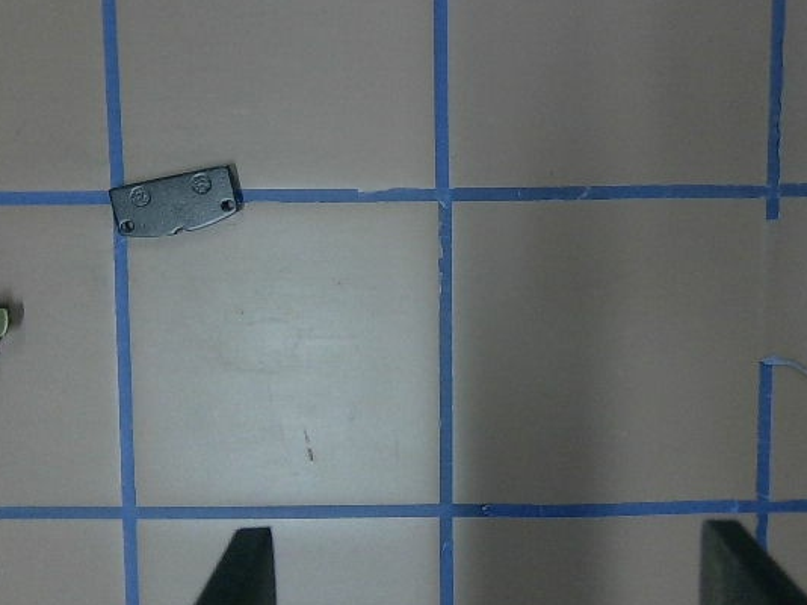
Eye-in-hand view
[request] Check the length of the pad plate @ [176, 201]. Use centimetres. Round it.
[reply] 9 centimetres
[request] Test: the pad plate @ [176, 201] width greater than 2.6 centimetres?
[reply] Yes
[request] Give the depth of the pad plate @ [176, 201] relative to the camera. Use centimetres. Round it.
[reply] 51 centimetres
